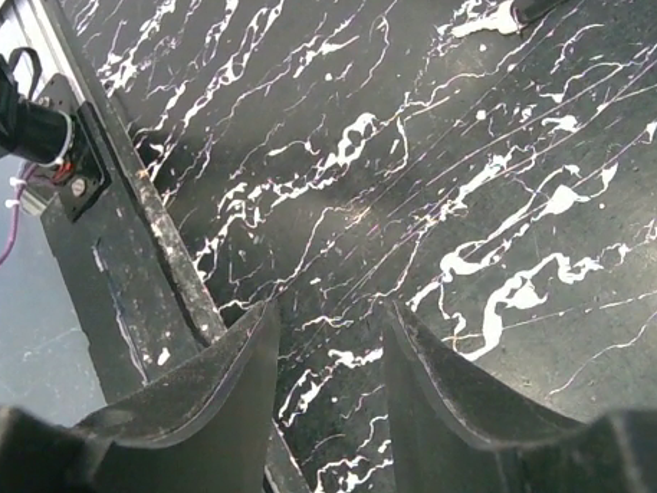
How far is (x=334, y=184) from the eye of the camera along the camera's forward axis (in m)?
0.429

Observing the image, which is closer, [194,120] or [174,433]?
[174,433]

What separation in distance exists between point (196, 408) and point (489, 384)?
4.6 cm

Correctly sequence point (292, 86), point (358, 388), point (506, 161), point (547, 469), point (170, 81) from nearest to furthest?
point (547, 469) → point (506, 161) → point (358, 388) → point (292, 86) → point (170, 81)

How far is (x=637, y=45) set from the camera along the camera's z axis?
1.071 ft

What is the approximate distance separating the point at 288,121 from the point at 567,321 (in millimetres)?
268

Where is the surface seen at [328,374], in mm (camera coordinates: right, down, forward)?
(0, 91, 403)

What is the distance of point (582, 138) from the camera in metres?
0.335

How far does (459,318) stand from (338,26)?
25.6cm

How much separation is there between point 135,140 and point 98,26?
184 millimetres

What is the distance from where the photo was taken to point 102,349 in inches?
21.46

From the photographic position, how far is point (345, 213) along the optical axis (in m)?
0.419

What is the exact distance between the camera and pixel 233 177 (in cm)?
49.0

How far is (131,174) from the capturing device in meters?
0.574

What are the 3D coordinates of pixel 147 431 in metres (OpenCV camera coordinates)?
(-0.021, 0.021, 0.065)

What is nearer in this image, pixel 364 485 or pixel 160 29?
pixel 364 485

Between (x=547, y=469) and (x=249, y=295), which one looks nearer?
(x=547, y=469)

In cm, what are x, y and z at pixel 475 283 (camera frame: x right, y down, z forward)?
(9.3, 2.4, 35.6)

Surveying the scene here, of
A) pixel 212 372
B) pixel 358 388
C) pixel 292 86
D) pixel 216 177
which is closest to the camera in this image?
pixel 212 372

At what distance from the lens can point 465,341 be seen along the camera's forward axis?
0.353 meters

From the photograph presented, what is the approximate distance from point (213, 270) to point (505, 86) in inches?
10.81

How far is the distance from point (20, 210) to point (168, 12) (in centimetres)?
30.2

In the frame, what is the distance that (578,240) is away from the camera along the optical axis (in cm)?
32.6
